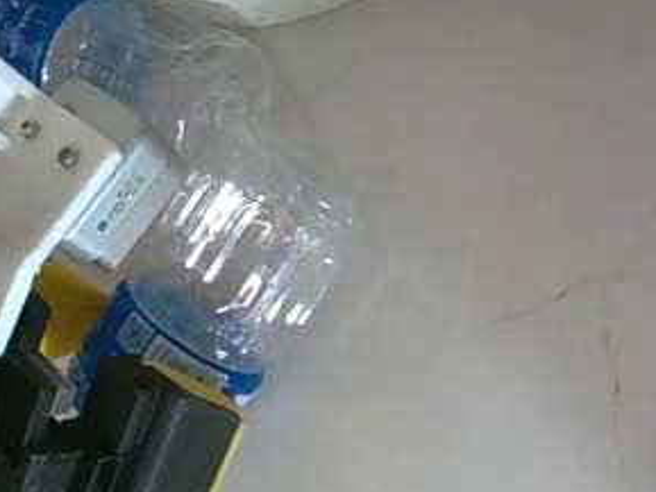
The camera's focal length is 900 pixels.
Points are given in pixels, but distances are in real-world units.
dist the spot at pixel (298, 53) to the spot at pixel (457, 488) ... 177 millimetres
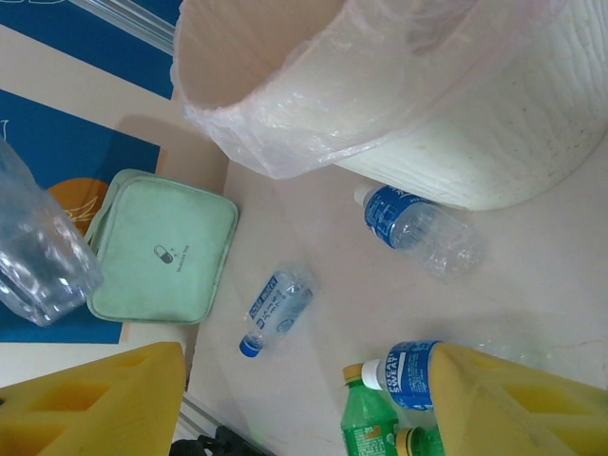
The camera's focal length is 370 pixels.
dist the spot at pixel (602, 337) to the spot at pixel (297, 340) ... 358 millimetres
